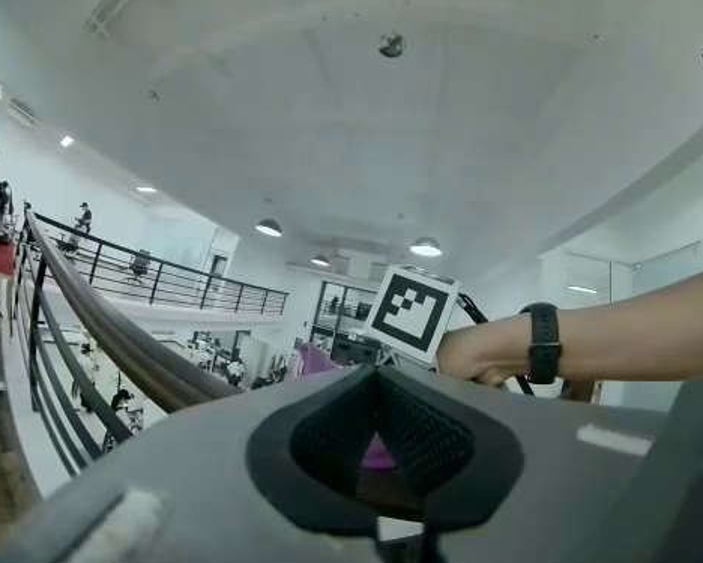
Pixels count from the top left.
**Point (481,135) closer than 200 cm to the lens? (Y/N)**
N

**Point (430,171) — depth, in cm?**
339.5 cm

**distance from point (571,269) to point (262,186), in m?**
6.430 m

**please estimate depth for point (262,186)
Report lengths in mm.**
5276 mm

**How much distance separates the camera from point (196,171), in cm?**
371.1 cm

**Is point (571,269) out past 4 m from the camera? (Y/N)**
N

